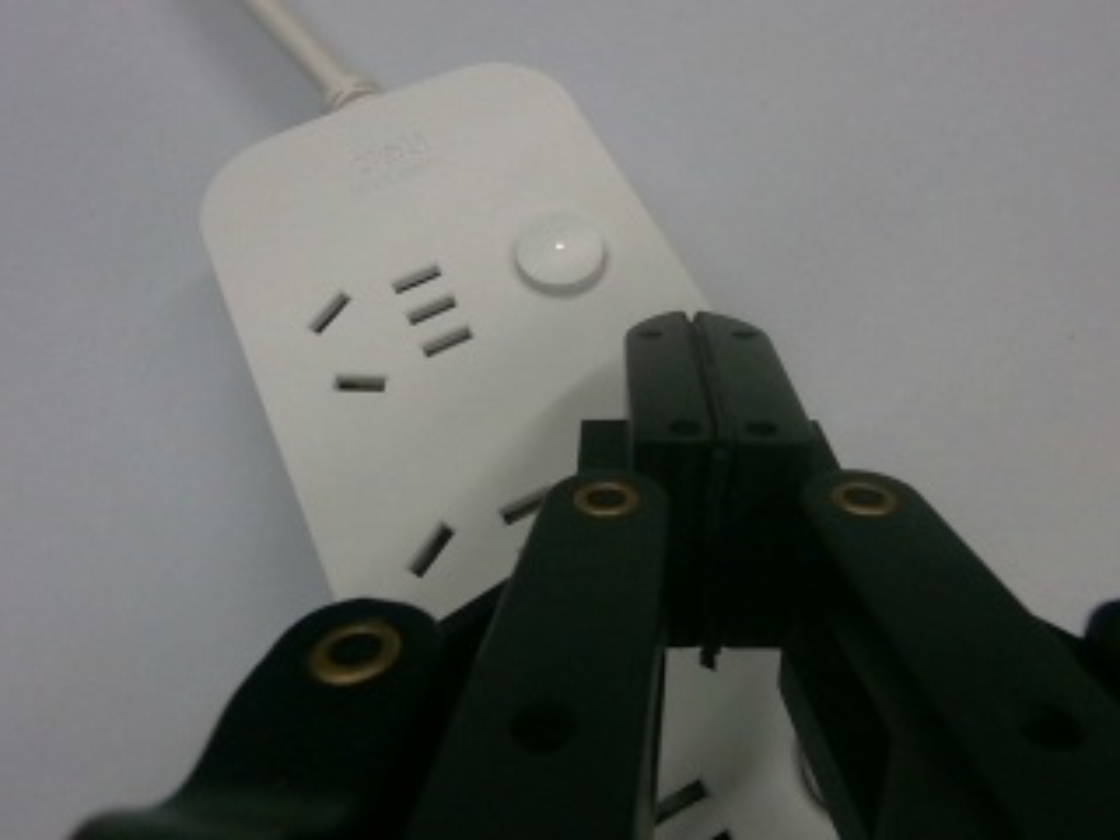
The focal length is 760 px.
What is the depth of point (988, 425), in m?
0.15
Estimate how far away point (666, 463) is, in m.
0.08
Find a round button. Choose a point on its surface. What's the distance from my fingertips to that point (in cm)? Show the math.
Where the fingertips would meet: at (708, 433), depth ≈ 11.2 cm
Round button: at (561, 243), depth ≈ 12.5 cm
Ahead = object depth - fingertip depth = 12.5 - 11.2 = 1.3 cm
Right of the fingertips ≈ -2.3 cm
Down from the fingertips ≈ -3.1 cm
Distance = sqrt(ahead^2 + right^2 + down^2) = sqrt(1.3^2 + (-2.3)^2 + (-3.1)^2) = 4.1 cm
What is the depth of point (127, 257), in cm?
16.1
